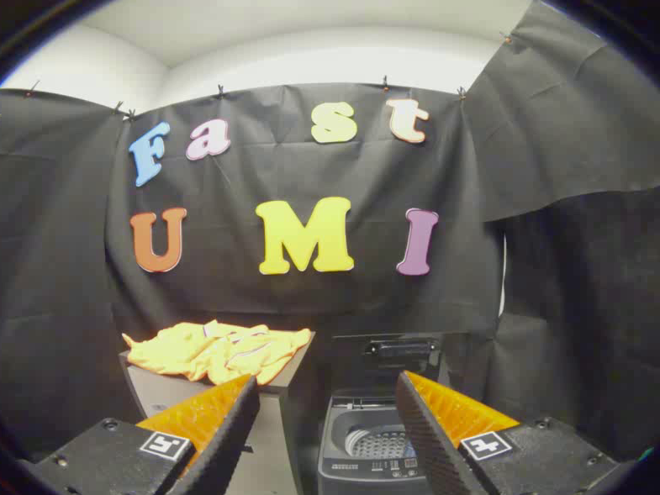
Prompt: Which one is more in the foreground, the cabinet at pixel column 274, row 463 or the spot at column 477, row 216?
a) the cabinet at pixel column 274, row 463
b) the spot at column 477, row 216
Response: a

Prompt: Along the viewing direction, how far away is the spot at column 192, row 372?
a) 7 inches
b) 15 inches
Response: b

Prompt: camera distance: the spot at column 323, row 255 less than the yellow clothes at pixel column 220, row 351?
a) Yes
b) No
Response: b

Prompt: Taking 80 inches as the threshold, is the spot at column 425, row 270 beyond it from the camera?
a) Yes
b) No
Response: b

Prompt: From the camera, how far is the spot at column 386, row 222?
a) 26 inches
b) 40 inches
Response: b

